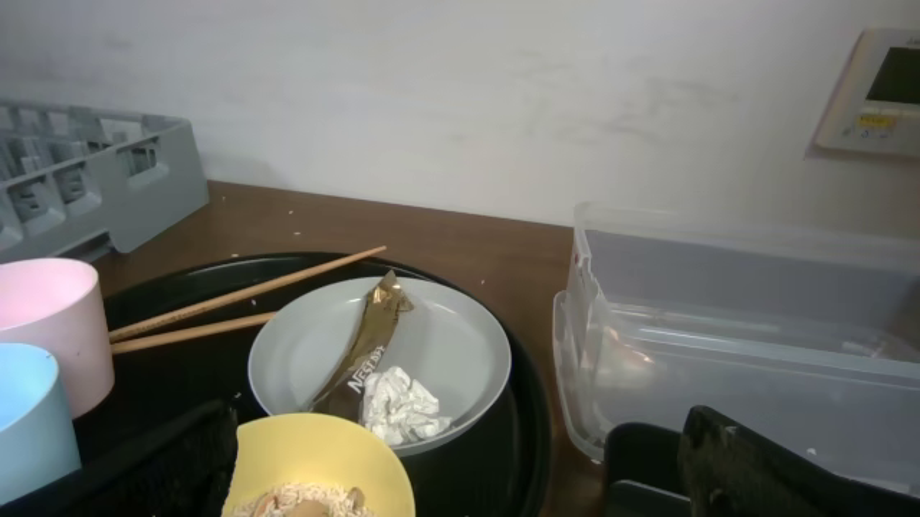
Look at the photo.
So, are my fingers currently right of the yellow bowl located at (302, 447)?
yes
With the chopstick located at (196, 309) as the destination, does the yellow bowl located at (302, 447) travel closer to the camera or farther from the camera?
farther
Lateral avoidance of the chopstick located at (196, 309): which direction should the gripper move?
right
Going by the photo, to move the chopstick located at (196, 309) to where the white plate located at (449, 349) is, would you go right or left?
right
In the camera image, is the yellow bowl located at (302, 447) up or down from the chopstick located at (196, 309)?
down
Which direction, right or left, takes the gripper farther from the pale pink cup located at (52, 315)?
right
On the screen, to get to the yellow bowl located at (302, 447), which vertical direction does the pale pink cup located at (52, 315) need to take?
down
